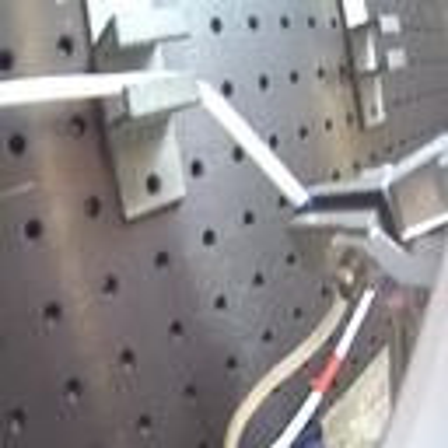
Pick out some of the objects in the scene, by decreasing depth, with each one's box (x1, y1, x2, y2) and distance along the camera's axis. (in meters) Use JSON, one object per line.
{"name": "metal bracket", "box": [340, 0, 406, 130], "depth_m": 0.225}
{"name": "metal bracket", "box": [88, 0, 200, 220], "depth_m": 0.113}

